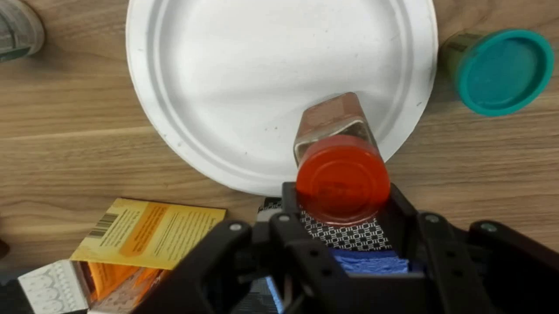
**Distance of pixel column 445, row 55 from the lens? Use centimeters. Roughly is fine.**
22 cm

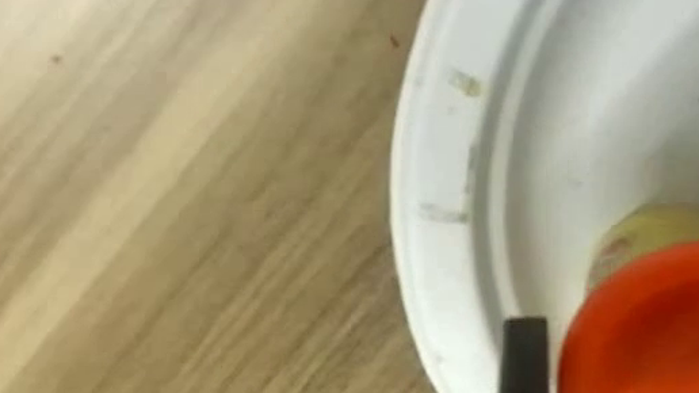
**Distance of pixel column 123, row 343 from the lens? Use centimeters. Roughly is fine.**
24 cm

